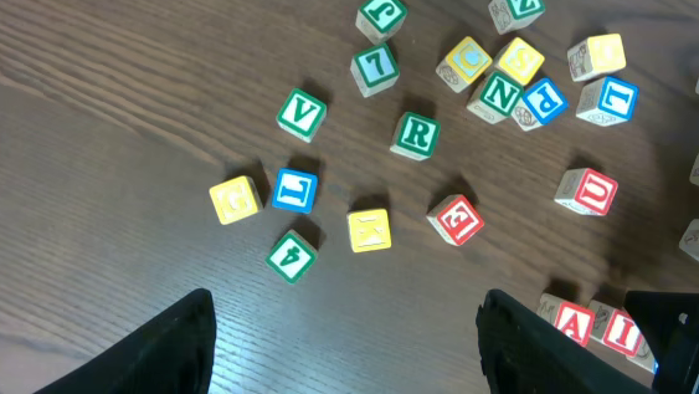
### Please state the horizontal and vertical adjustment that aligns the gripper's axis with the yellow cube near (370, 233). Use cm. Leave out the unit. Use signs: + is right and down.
(2.1, 10.9)

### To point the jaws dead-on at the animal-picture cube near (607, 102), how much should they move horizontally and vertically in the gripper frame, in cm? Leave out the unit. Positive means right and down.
(21.8, 2.3)

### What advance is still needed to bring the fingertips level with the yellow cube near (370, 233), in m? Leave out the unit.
0.190

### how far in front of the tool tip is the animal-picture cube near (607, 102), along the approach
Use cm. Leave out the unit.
25.2

